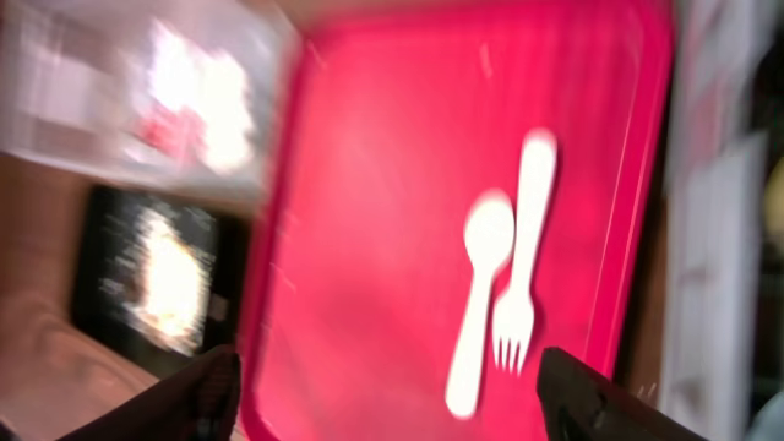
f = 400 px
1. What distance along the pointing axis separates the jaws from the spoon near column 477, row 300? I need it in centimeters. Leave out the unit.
16.3
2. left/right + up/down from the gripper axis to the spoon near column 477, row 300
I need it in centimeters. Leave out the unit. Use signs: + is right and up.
(6.3, -10.0)
